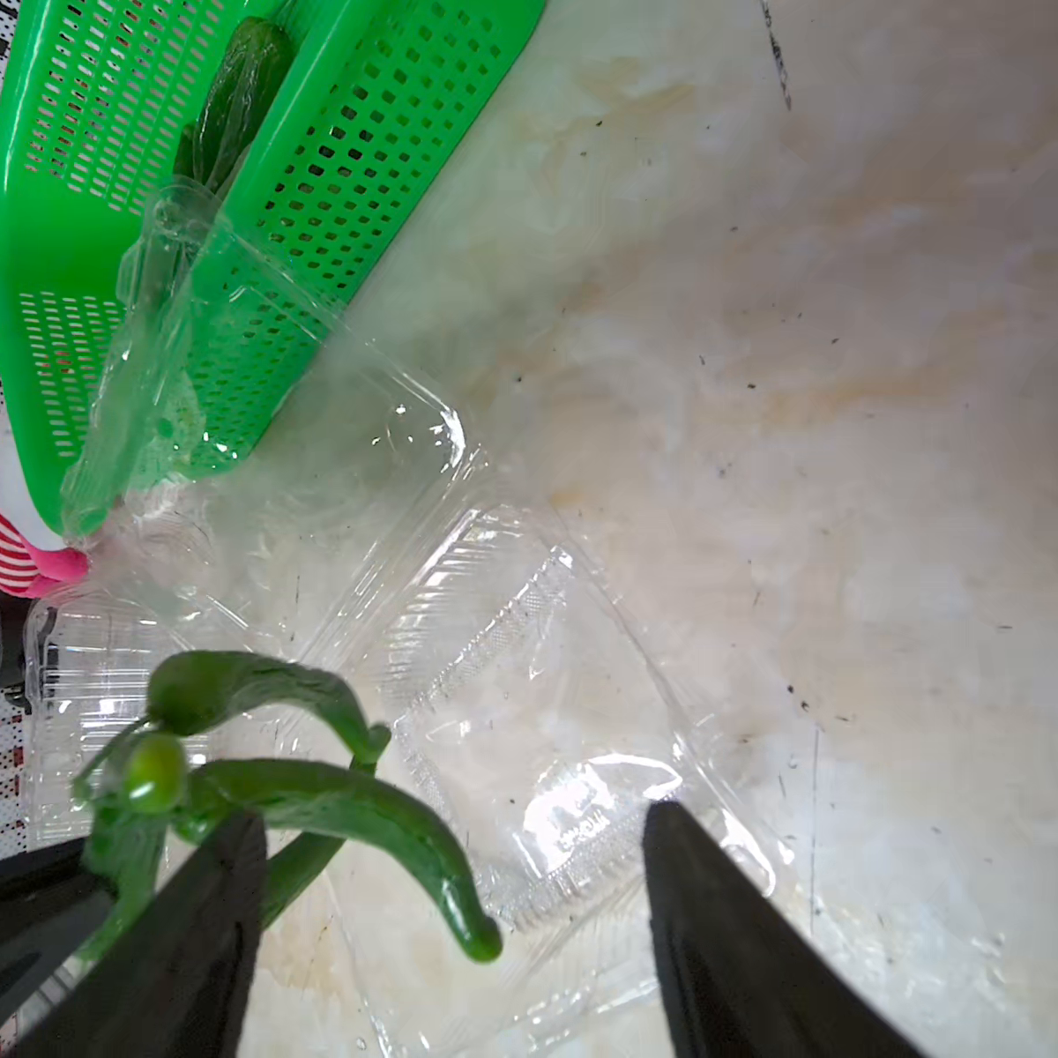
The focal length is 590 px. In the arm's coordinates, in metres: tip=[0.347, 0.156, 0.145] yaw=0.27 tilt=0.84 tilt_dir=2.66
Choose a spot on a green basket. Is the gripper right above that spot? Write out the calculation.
Green basket: at (397, 71)
Spot straight below the gripper: (703, 706)
Offset right in the picture ≈ -0.077 m
Offset up in the picture ≈ 0.205 m
Picture right, in the arm's axes = (cos(yaw), sin(yaw)) = (cos(0.27), sin(0.27)) = (0.964, 0.267)
Picture up, in the arm's axes = (-sin(yaw), cos(yaw)) = (-0.267, 0.964)
Move = offset right × picture right + offset up × picture up = -0.077 × (0.964, 0.267) + 0.205 × (-0.267, 0.964) = (-0.129, 0.177) m
Goal = tip + move = (0.347, 0.156) + (-0.129, 0.177) = (0.218, 0.333) m
Distance to move = √((-0.129)² + 0.177²) = 0.219 m
Lined up (within 0.02 m)? 0.219 ≥ 0.02, so no
